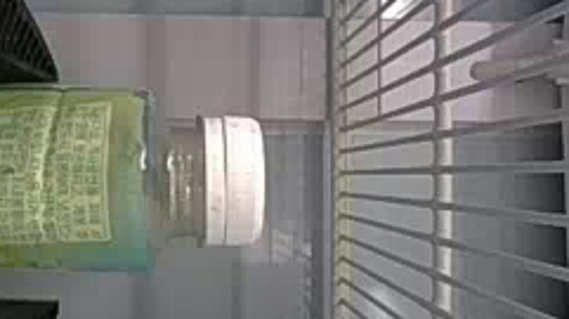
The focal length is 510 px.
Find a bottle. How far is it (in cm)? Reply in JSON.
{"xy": [15, 176], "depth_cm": 13.4}
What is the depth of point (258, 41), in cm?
41.1
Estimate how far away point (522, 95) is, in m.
0.43
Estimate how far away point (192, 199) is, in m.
0.15
